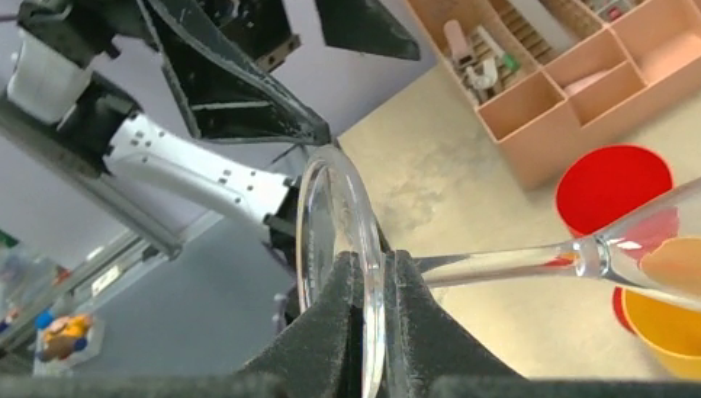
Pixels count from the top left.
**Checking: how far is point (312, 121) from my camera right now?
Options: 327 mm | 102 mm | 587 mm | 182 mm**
327 mm

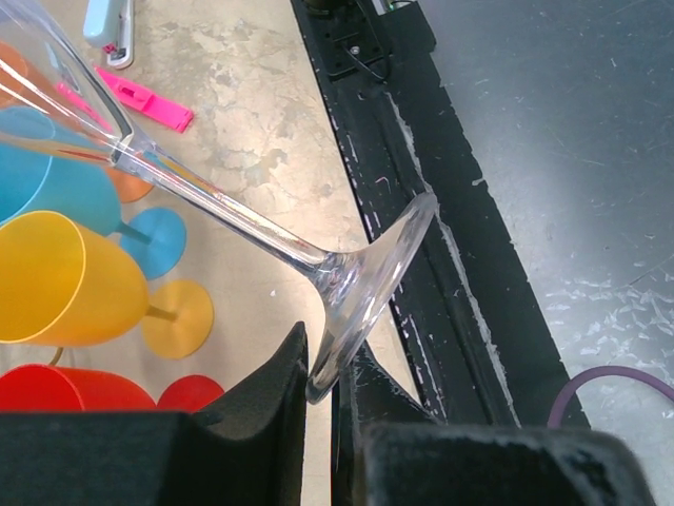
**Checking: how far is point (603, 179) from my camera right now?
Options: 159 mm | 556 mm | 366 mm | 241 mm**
366 mm

